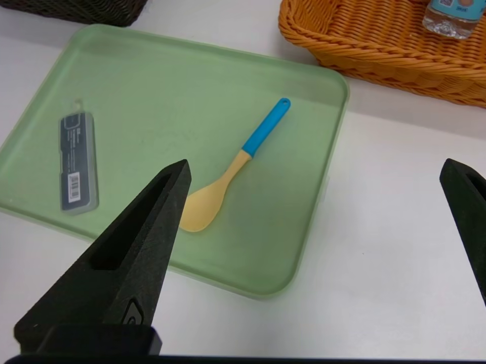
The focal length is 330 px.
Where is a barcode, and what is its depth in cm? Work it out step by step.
Position in the image: (74, 187)
Opposite edges: (73, 173), (74, 202)
Apparent span = sqrt((74 - 73)^2 + (202 - 173)^2) = 29 px
True span ≈ 3.3 cm
Depth = focal length * true span / apparent span = 330 * 3.3 / 29 = 37.6 cm
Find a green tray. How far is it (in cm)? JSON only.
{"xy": [162, 86], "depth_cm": 41.4}
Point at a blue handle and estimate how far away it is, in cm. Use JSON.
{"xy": [267, 129], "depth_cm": 36.1}
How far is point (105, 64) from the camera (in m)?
0.435
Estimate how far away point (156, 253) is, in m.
0.088
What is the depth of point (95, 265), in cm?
7.5
